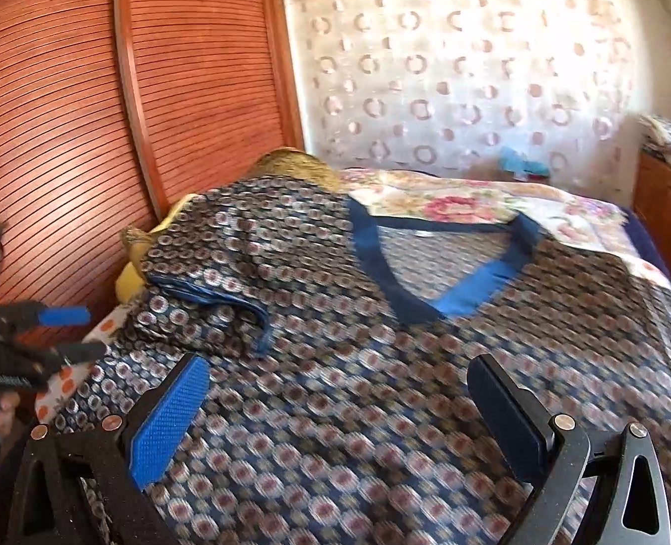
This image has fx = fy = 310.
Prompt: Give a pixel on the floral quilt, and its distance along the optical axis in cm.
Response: column 450, row 204, 109 centimetres

